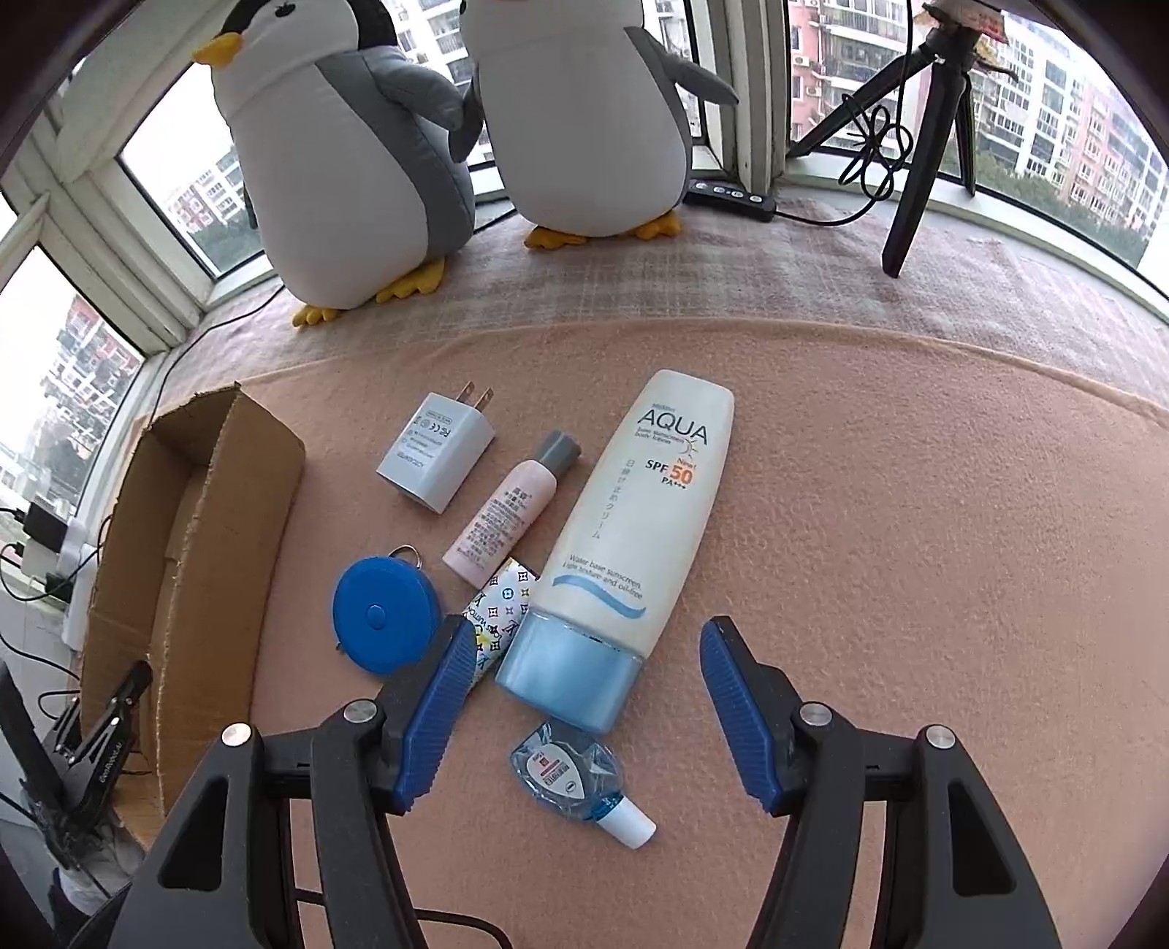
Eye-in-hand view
camera to the white AQUA sunscreen tube near (627, 526) distance pls
(in millimeters) Answer in JSON.
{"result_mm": 149}
camera to the small eye-drop bottle distance pls
(in millimeters) Answer in JSON.
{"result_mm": 128}
camera to the white charger plug distance pls
(in millimeters) Answer in JSON.
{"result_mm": 185}
camera to the pink tube near (511, 506) distance pls
(in millimeters) Answer in JSON.
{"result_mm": 172}
camera to the patterned packet distance pls
(in millimeters) Answer in JSON.
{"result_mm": 164}
camera to the blue tape measure distance pls
(in millimeters) Answer in JSON.
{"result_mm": 165}
